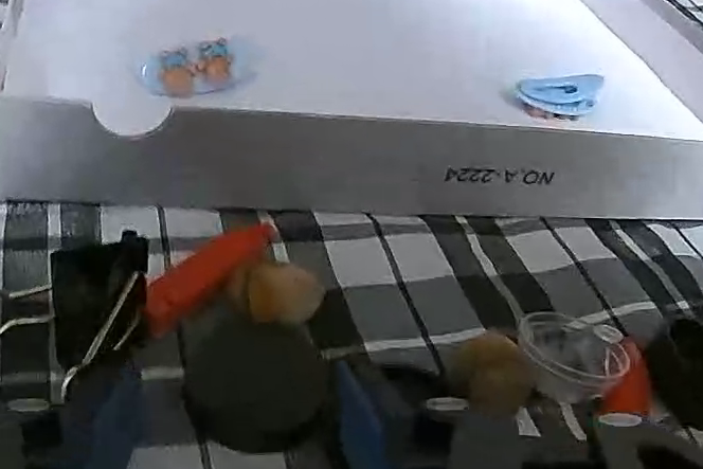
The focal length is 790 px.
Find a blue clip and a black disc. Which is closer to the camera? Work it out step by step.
Blue clip: pixel (556, 96), depth ≈ 29.2 cm
Black disc: pixel (256, 383), depth ≈ 16.3 cm
Compare the depths: 16.3 < 29.2
Closer: black disc
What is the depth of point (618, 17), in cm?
38.5
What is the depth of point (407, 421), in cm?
9.9
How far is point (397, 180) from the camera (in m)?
0.23
